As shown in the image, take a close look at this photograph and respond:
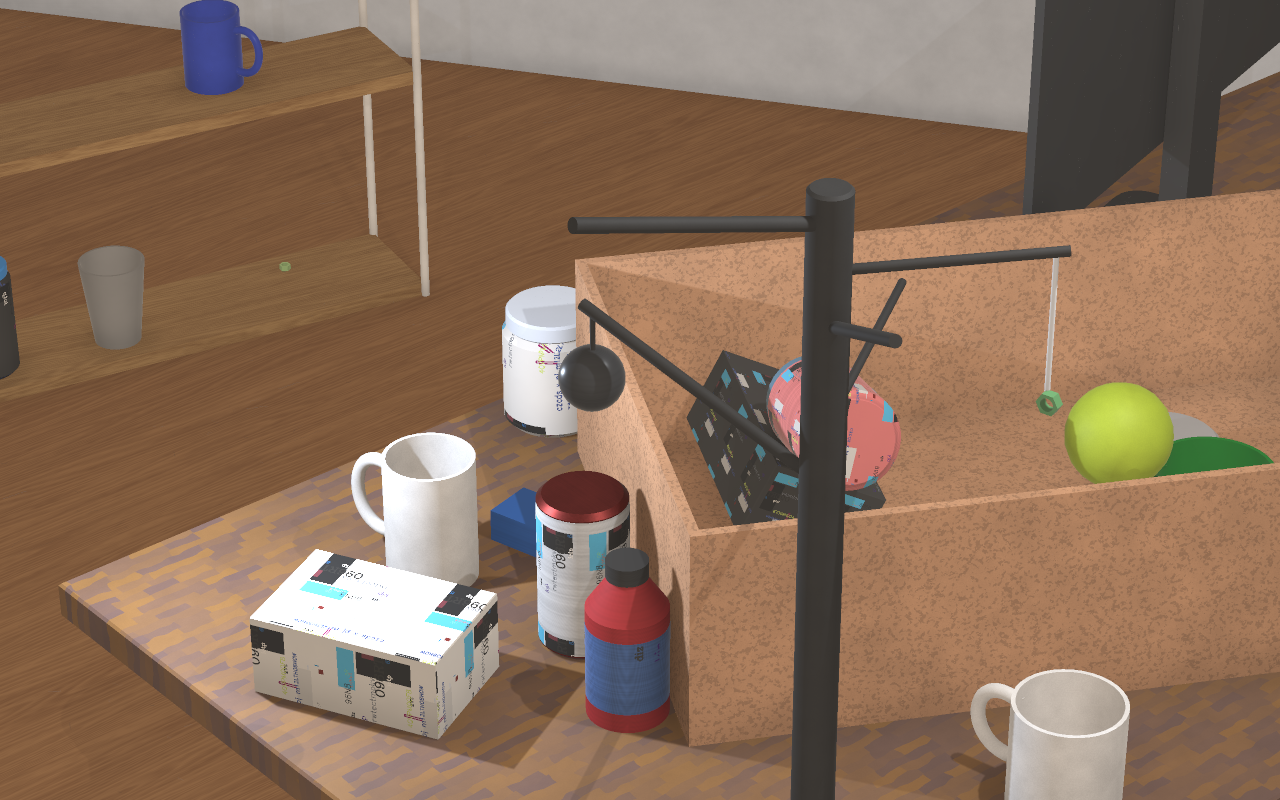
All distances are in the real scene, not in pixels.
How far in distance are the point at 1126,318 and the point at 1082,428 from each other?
32.6 cm

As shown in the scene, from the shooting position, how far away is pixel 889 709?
2.29 m

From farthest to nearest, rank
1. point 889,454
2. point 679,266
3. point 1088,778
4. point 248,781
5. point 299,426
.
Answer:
point 299,426, point 248,781, point 679,266, point 889,454, point 1088,778

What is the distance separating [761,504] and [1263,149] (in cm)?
87.9

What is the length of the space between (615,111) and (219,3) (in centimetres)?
84.4

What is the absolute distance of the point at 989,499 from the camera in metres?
2.22

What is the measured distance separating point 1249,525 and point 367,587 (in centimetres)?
61.2

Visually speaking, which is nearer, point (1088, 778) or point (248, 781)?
point (1088, 778)

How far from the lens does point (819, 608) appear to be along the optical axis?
2003 millimetres

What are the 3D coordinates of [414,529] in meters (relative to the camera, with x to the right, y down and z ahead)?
(-0.163, 0.094, 2.399)

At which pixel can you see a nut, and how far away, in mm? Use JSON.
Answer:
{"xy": [1045, 407], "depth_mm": 1943}

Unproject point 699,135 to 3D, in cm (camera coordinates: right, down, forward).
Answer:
(8.5, -37.6, 472.1)

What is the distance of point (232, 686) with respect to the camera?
7.646 feet

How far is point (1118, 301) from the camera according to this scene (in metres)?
2.63

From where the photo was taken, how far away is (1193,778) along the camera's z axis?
2235 mm

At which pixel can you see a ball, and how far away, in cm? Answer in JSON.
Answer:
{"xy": [591, 378], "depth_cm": 203.7}

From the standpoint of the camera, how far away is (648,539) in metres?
2.34

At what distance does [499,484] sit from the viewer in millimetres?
2563

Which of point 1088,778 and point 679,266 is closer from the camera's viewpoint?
point 1088,778
